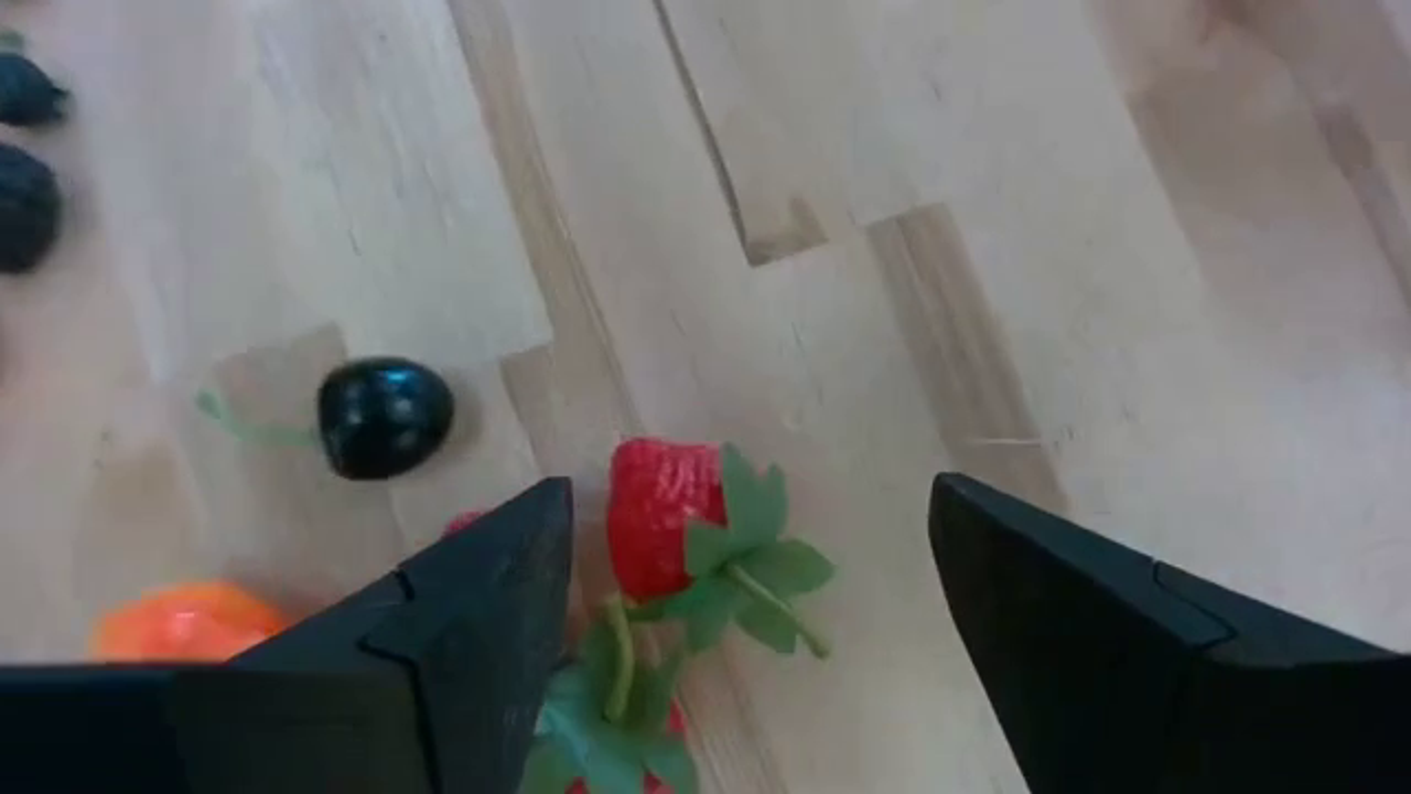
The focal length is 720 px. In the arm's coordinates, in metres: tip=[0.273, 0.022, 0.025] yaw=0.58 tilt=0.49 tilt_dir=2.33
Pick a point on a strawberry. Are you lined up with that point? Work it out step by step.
Strawberry: at (669, 512)
Going straight down, the gripper lands at: (771, 511)
Gap right in the image ≈ -0.018 m
Gap up in the image ≈ 0.000 m
Image right, in the arm's axes = (cos(yaw), sin(yaw)) = (cos(0.58), sin(0.58)) = (0.836, 0.548)
Image up, in the arm's axes = (-sin(yaw), cos(yaw)) = (-0.548, 0.836)
Move = gap right * image right + gap up * image up = -0.018 * (0.836, 0.548) + 0.000 * (-0.548, 0.836) = (-0.015, -0.010) m
Target = tip + move = (0.273, 0.022) + (-0.015, -0.010) = (0.258, 0.012) m
Distance to move = sqrt((-0.015)^2 + (-0.010)^2) = 0.018 m
Lined up (within 0.02 m)? 0.018 < 0.02, so yes
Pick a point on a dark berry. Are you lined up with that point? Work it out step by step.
Dark berry: at (386, 417)
Going straight down, the gripper lands at: (771, 511)
Gap right in the image ≈ -0.071 m
Gap up in the image ≈ 0.017 m
Image right, in the arm's axes = (cos(yaw), sin(yaw)) = (cos(0.58), sin(0.58)) = (0.836, 0.548)
Image up, in the arm's axes = (-sin(yaw), cos(yaw)) = (-0.548, 0.836)
Move = gap right * image right + gap up * image up = -0.071 * (0.836, 0.548) + 0.017 * (-0.548, 0.836) = (-0.069, -0.025) m
Target = tip + move = (0.273, 0.022) + (-0.069, -0.025) = (0.204, -0.003) m
Distance to move = sqrt((-0.069)^2 + (-0.025)^2) = 0.073 m
Lined up (within 0.02 m)? 0.073 >= 0.02, so no
